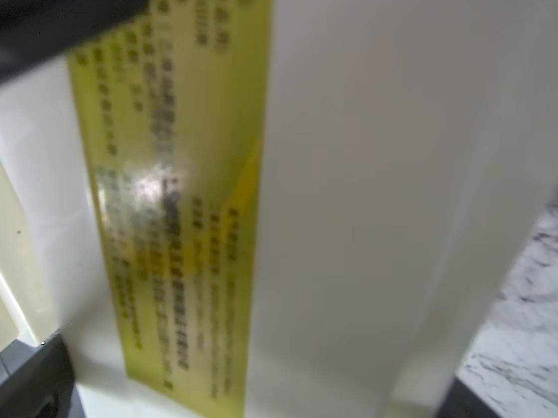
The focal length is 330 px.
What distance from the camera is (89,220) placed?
0.062 meters

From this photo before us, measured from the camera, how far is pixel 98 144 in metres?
0.054

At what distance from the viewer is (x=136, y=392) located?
0.084 meters

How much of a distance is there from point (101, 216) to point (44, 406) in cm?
5.2

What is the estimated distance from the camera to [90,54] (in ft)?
0.159

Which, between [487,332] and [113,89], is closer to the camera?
[113,89]

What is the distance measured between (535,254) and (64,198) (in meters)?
0.147

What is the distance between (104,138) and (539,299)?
154mm

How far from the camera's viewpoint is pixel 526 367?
0.153 metres

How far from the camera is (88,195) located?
6.0cm

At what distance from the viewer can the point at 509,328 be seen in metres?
0.147

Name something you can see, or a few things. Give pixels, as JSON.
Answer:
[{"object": "label", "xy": [183, 186]}]

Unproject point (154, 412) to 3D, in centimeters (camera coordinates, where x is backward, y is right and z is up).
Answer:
(-8.6, -3.2, -4.7)

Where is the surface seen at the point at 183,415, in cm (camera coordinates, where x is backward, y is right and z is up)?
(-8.3, -2.3, -4.6)

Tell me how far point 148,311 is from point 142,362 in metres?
0.016

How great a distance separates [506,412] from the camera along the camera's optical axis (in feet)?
0.549
